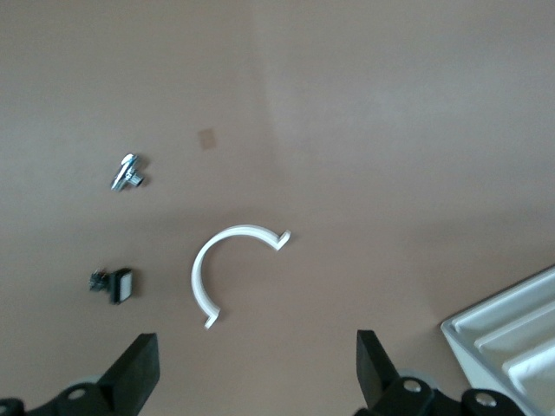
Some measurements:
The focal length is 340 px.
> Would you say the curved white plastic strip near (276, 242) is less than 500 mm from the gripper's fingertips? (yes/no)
yes
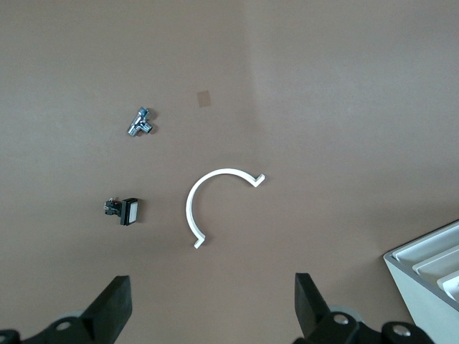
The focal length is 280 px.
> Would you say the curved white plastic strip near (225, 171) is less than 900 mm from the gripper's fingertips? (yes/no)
yes
